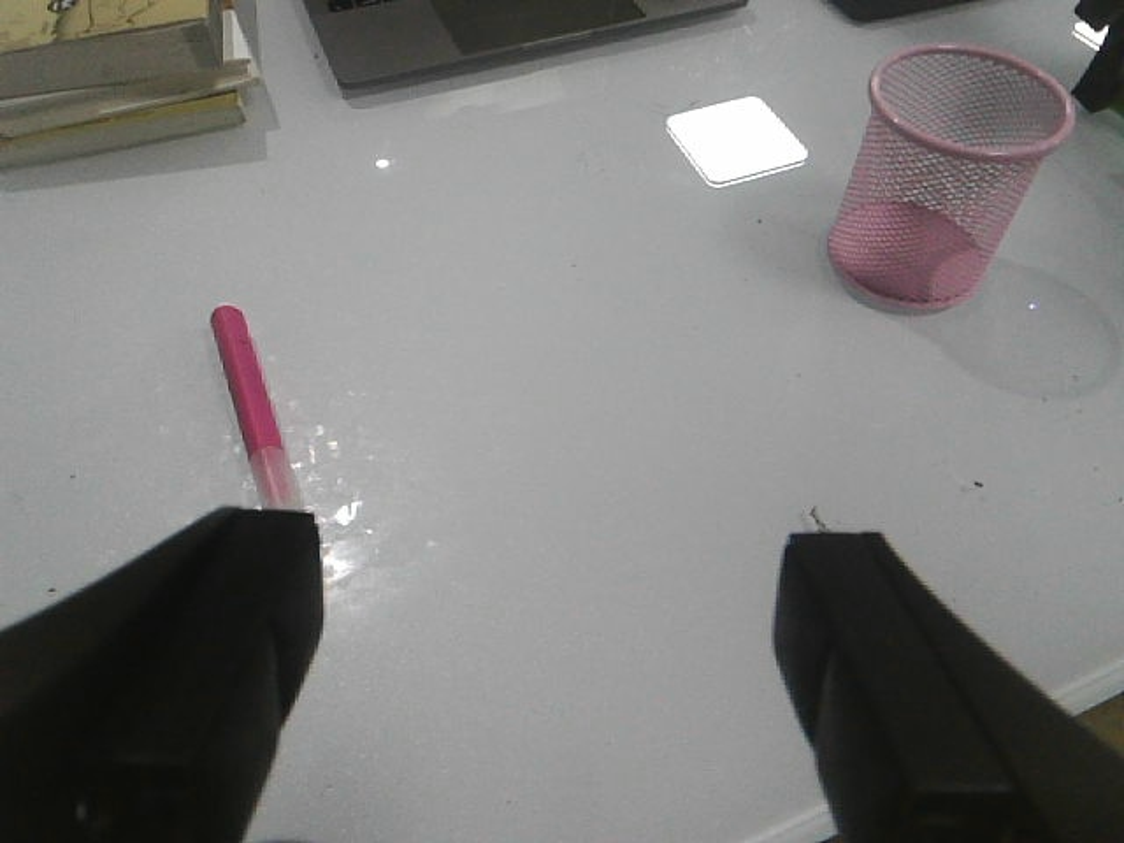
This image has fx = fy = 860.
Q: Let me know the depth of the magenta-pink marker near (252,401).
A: 39.1 centimetres
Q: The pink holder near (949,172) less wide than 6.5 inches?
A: yes
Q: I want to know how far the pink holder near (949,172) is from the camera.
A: 37.8 centimetres
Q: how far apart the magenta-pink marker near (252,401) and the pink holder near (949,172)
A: 32.5 centimetres
